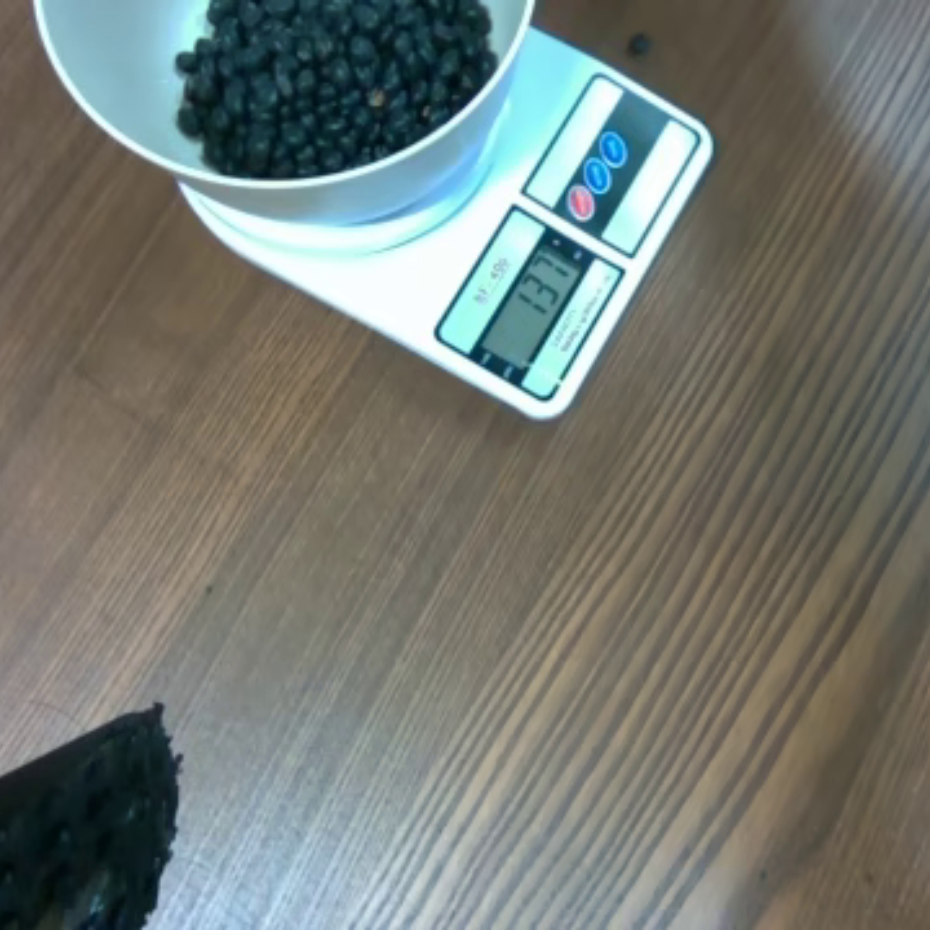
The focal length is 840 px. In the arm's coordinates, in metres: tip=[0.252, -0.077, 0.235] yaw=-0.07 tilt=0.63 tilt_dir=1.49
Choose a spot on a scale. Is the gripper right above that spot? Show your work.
Scale: at (492, 275)
Where the gripper would land: (577, 656)
Offset right in the picture ≈ -0.036 m
Offset up in the picture ≈ 0.154 m
Picture right, in the arm's axes = (cos(yaw), sin(yaw)) = (cos(-0.07), sin(-0.07)) = (0.998, -0.070)
Picture up, in the arm's axes = (-sin(yaw), cos(yaw)) = (0.070, 0.998)
Move = offset right × picture right + offset up × picture up = -0.036 × (0.998, -0.070) + 0.154 × (0.070, 0.998) = (-0.025, 0.156) m
New position = tip + move = (0.252, -0.077) + (-0.025, 0.156) = (0.227, 0.079) m
Length of the move = √((-0.025)² + 0.156²) = 0.158 m
Lined up (within 0.02 m)? 0.158 ≥ 0.02, so no
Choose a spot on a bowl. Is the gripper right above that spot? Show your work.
Bowl: at (112, 40)
Where the gripper would land: (577, 656)
Offset right in the picture ≈ -0.169 m
Offset up in the picture ≈ 0.218 m
Picture right, in the arm's axes = (cos(yaw), sin(yaw)) = (cos(-0.07), sin(-0.07)) = (0.998, -0.070)
Picture up, in the arm's axes = (-sin(yaw), cos(yaw)) = (0.070, 0.998)
Move = offset right × picture right + offset up × picture up = -0.169 × (0.998, -0.070) + 0.218 × (0.070, 0.998) = (-0.153, 0.229) m
New position = tip + move = (0.252, -0.077) + (-0.153, 0.229) = (0.099, 0.152) m
Length of the move = √((-0.153)² + 0.229²) = 0.275 m
Lined up (within 0.02 m)? 0.275 ≥ 0.02, so no
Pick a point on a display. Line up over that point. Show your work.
Display: at (548, 280)
Where the gripper would land: (577, 656)
Offset right in the picture ≈ -0.013 m
Offset up in the picture ≈ 0.153 m
Picture right, in the arm's axes = (cos(yaw), sin(yaw)) = (cos(-0.07), sin(-0.07)) = (0.998, -0.070)
Picture up, in the arm's axes = (-sin(yaw), cos(yaw)) = (0.070, 0.998)
Move = offset right × picture right + offset up × picture up = -0.013 × (0.998, -0.070) + 0.153 × (0.070, 0.998) = (-0.002, 0.154) m
New position = tip + move = (0.252, -0.077) + (-0.002, 0.154) = (0.250, 0.077) m
Length of the move = √((-0.002)² + 0.154²) = 0.154 m
Already lined up (within 0.02 m)? 0.154 ≥ 0.02, so no
